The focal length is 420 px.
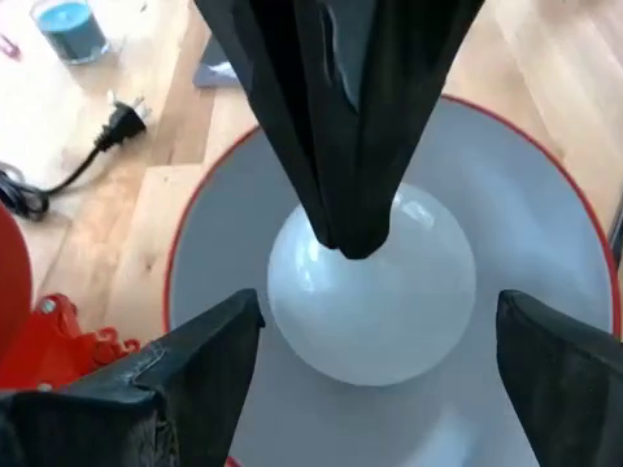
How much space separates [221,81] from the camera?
0.375 meters

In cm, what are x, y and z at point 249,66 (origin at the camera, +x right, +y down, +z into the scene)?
(-1.1, -2.9, 7.4)

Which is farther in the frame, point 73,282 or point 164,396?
point 73,282

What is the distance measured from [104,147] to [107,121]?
41mm

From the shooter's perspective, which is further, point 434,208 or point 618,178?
point 618,178

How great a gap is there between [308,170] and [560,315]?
0.195 ft

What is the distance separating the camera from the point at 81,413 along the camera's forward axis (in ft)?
0.144

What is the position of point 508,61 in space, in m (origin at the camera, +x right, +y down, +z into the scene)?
(0.177, -0.155, 0.365)

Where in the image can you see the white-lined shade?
(545, 247)

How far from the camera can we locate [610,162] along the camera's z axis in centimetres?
29.1

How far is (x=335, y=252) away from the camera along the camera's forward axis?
0.105 metres

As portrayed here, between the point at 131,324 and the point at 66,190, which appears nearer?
the point at 131,324

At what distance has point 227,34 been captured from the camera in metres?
0.073

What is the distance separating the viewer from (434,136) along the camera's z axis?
157mm

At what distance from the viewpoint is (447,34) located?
0.070 m

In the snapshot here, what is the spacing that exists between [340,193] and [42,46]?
19.46 inches

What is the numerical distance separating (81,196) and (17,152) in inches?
3.39

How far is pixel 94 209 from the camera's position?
0.312 m
